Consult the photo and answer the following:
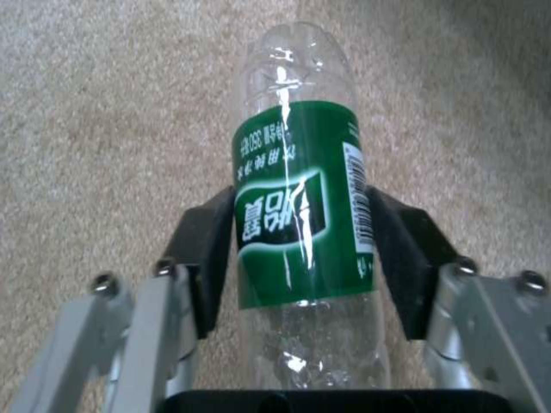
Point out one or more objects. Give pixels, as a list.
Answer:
- clear green-labelled bottle [305,218]

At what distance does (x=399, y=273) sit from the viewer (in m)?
0.10

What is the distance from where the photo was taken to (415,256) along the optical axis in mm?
91

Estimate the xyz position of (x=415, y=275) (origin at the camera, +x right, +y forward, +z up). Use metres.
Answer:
(0.045, 0.091, -0.017)

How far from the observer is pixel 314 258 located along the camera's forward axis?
0.10 meters

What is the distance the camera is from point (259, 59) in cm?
13.3

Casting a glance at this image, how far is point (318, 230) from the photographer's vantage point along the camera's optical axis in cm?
9.9

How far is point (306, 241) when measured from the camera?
98mm

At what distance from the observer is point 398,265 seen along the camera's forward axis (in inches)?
4.04

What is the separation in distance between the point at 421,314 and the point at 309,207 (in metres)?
0.04

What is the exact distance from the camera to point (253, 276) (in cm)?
10.4

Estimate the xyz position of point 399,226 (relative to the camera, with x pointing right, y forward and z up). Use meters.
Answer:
(0.044, 0.102, -0.006)
